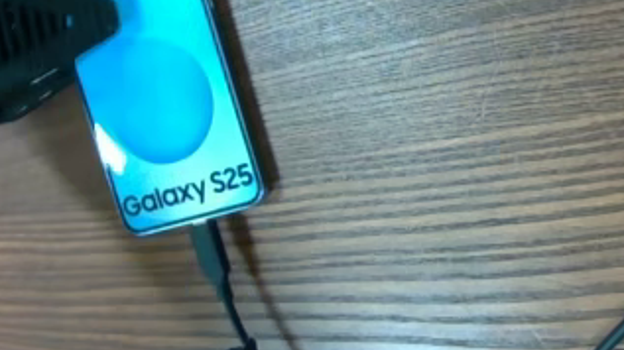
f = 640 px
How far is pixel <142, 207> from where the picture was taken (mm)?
284 mm.
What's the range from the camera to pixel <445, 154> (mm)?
213 mm.
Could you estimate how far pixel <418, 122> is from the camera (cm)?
21.7 cm.
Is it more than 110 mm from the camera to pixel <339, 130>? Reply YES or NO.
YES.
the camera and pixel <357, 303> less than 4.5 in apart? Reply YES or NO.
NO.
